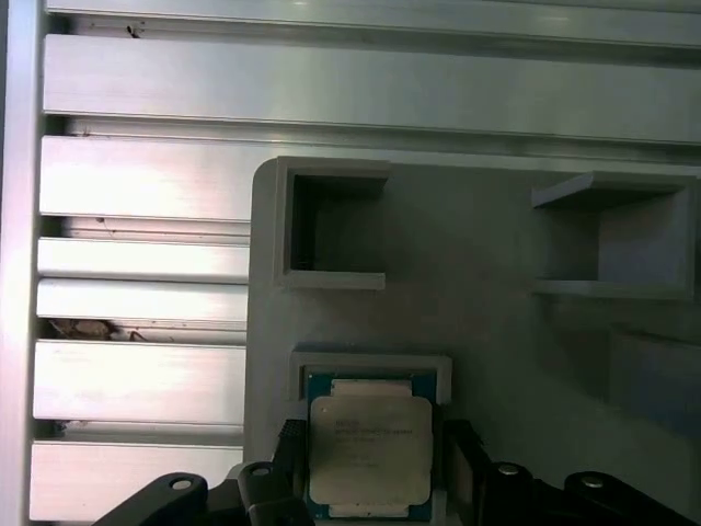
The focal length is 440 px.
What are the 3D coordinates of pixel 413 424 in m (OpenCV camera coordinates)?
(0.023, 0.054, 0.152)

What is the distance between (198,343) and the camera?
0.171 metres

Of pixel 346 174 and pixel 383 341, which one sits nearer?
pixel 346 174

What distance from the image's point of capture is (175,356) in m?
0.170

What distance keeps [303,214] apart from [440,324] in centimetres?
6.7

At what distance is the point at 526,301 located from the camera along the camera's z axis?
167 millimetres

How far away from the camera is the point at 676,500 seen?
0.560ft

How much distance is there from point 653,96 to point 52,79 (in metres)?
0.241

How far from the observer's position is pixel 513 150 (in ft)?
0.575

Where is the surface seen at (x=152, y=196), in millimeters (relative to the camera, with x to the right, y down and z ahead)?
(-77, -29, 170)

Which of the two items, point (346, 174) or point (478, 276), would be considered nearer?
point (346, 174)

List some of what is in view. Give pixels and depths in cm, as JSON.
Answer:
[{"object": "grey holder tray", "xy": [493, 330], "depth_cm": 16.7}, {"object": "cpu", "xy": [371, 449], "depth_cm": 15.1}]

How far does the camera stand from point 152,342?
171 mm

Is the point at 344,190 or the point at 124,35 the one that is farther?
the point at 124,35

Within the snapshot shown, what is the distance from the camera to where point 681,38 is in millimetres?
176

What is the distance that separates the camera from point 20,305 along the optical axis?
0.552ft

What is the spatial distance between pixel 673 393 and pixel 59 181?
0.765 ft

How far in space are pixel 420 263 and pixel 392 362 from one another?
0.127 ft
